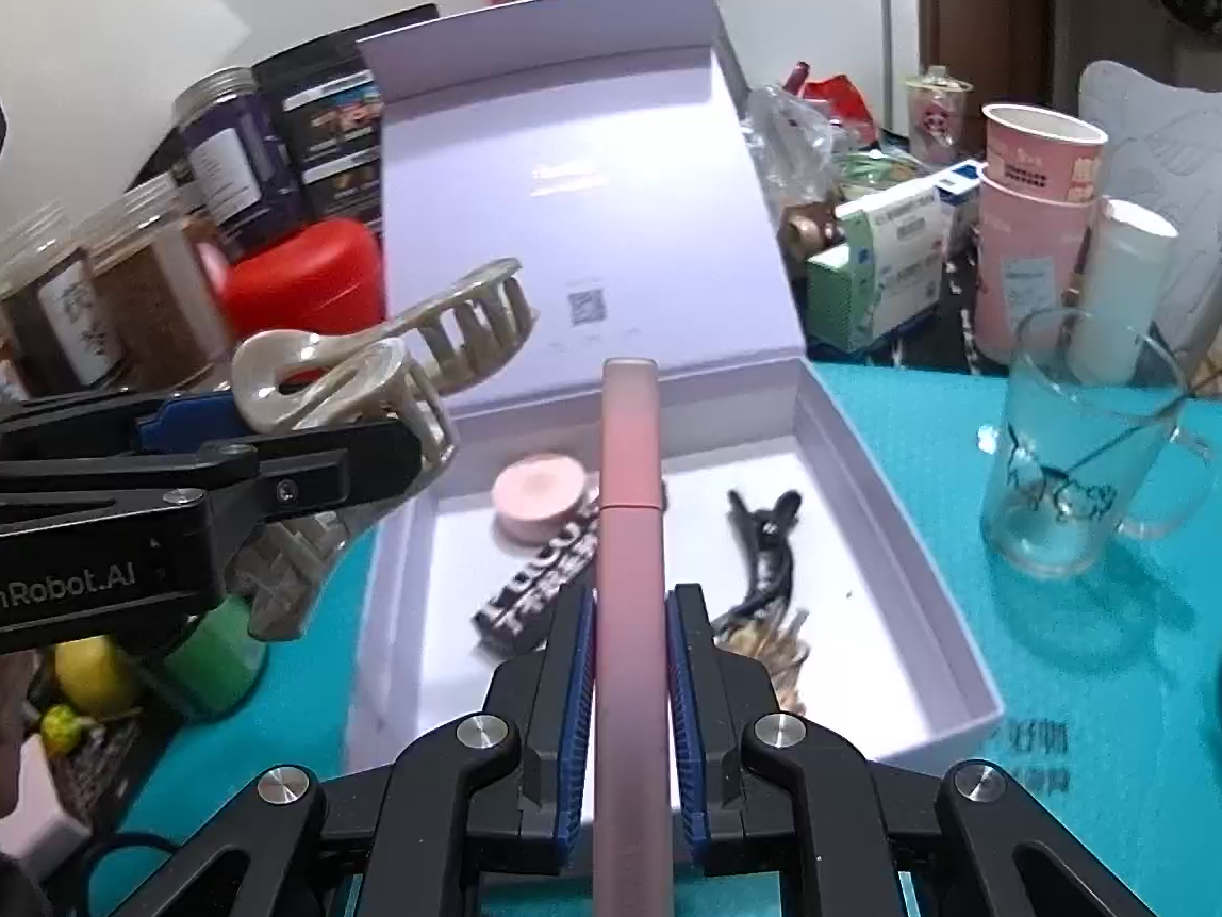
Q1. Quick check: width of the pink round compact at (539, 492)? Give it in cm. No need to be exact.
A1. 5 centimeters

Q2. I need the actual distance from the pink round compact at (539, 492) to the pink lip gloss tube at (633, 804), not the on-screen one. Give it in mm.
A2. 244 millimeters

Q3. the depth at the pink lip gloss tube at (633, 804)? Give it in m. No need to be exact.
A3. 0.10 meters

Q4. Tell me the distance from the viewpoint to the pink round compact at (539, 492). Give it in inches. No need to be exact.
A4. 13 inches

